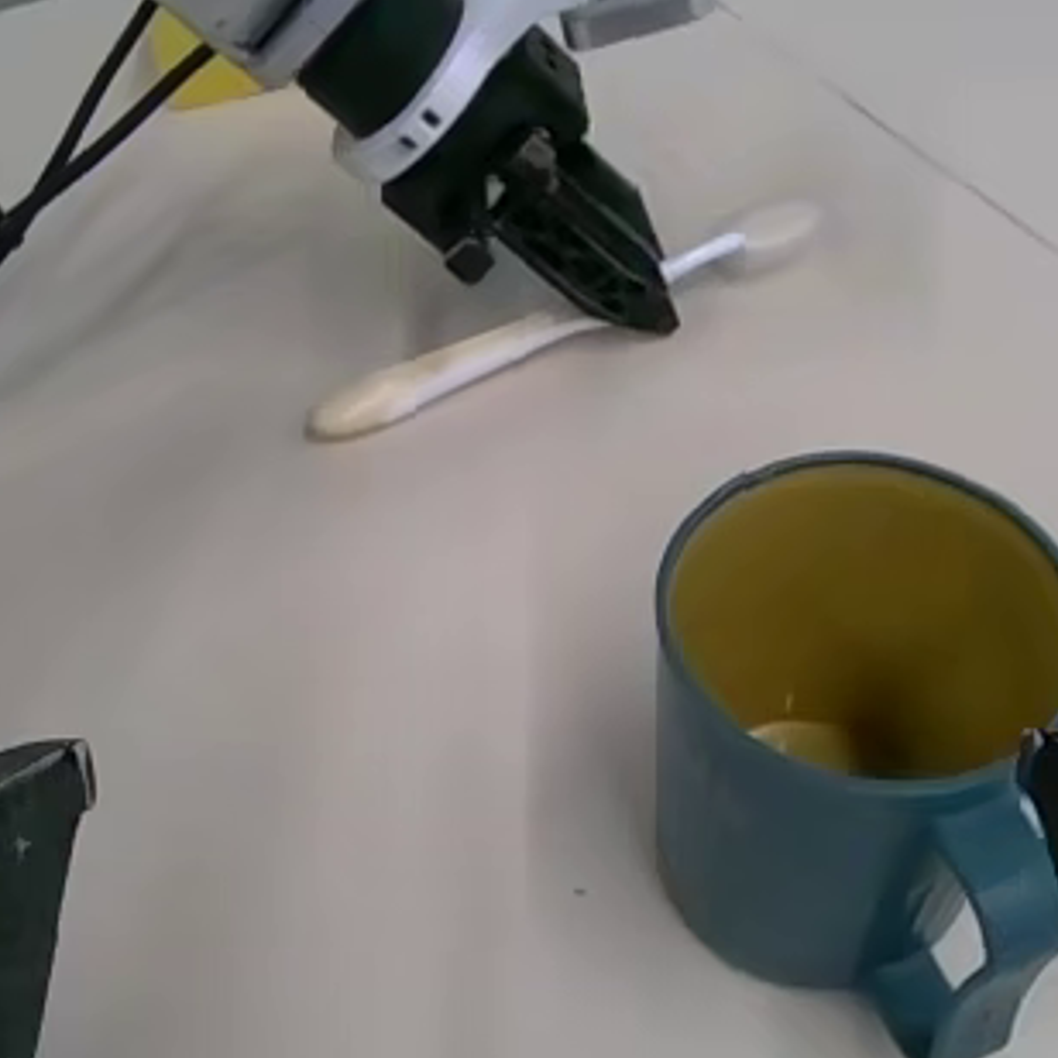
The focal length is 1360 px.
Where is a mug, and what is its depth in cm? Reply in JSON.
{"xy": [850, 709], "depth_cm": 30.8}
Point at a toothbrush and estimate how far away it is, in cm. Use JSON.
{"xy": [462, 369], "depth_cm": 42.1}
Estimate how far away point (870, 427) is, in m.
0.408
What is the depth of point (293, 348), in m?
0.452
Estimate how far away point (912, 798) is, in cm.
23.1
